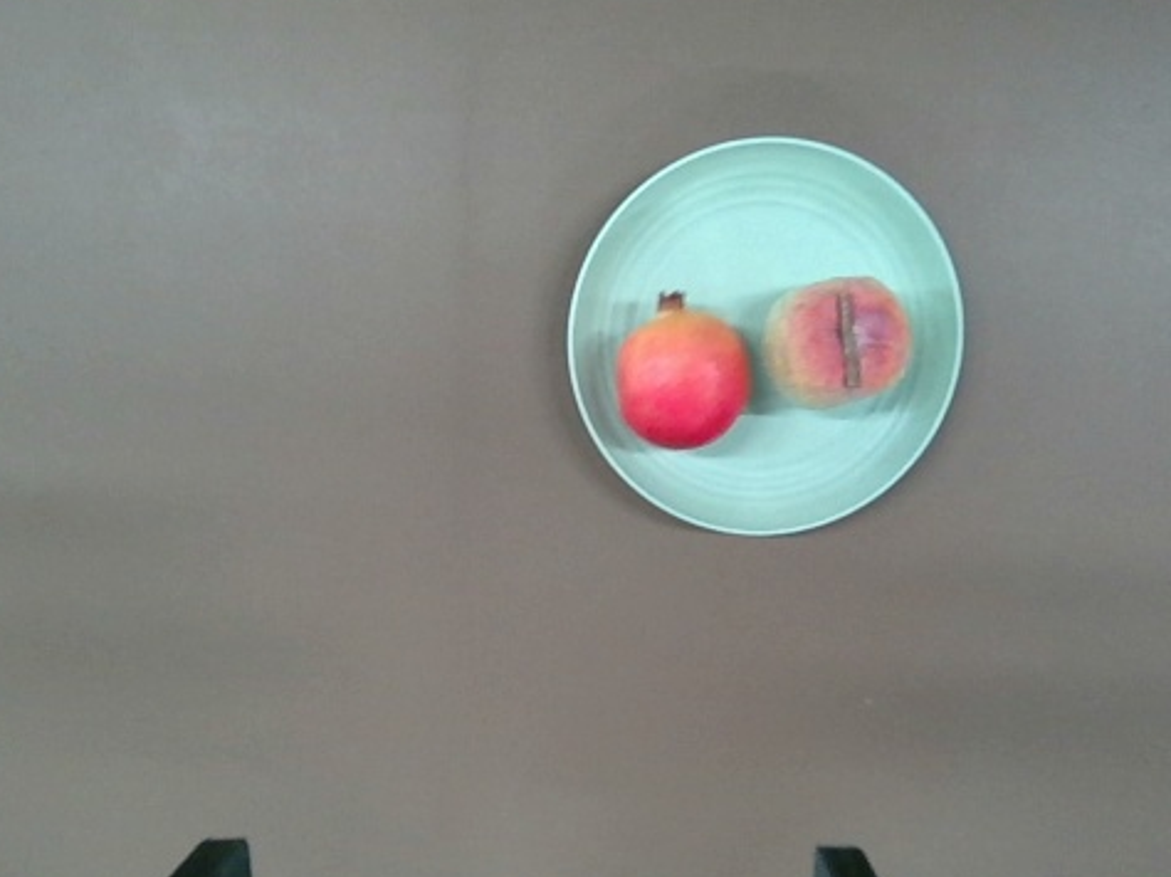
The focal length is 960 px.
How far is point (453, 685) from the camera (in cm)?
62.0
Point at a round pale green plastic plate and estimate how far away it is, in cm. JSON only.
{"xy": [759, 218], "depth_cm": 55.0}
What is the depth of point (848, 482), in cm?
56.7
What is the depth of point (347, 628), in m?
0.616
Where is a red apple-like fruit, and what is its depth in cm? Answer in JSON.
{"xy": [683, 374], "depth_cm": 49.6}
